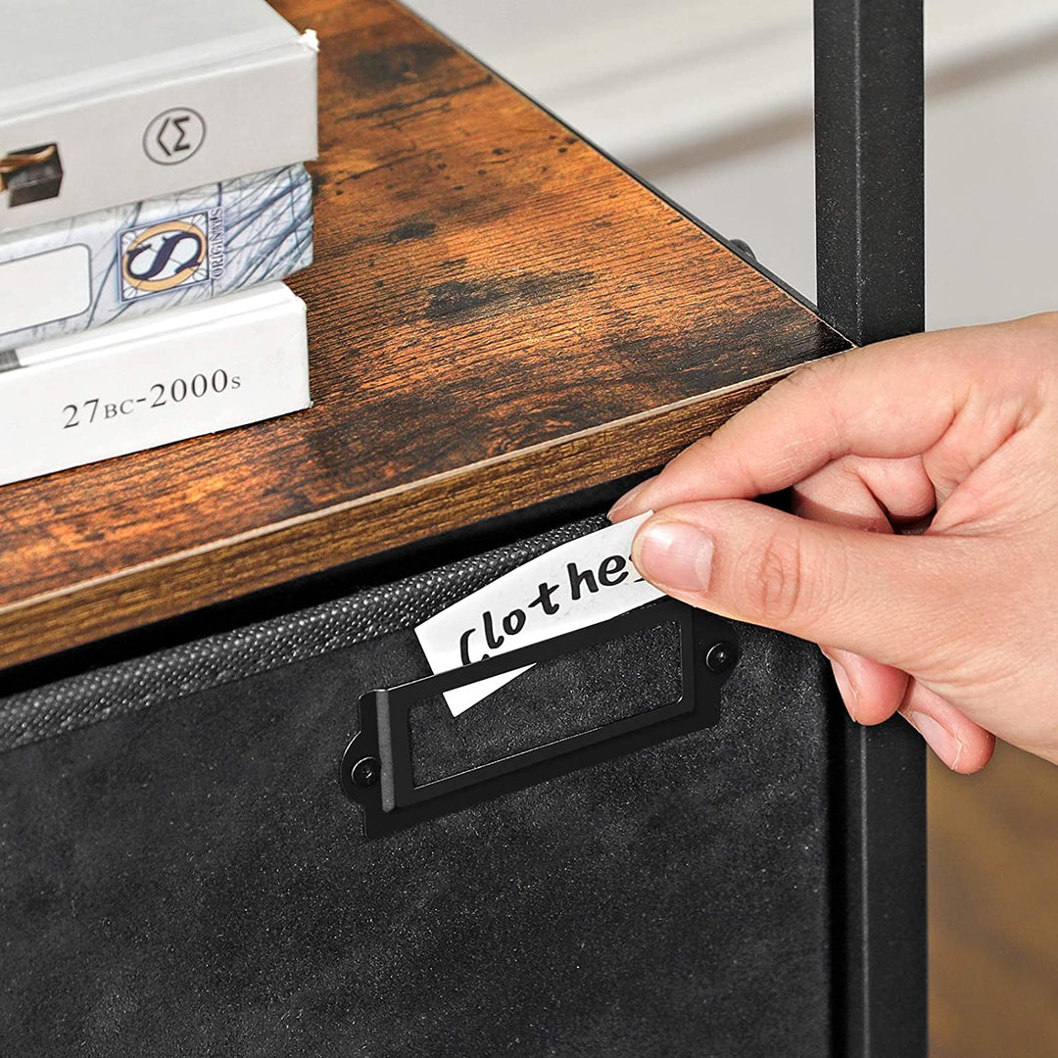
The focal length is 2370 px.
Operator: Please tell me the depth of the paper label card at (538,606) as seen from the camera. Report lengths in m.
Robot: about 0.47 m
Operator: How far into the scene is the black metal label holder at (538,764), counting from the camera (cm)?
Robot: about 48 cm
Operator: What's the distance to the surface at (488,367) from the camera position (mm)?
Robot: about 471 mm
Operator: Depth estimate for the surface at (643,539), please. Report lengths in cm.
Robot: about 46 cm
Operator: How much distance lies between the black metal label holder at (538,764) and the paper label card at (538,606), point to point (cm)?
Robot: about 4 cm
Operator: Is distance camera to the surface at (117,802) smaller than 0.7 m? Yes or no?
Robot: yes
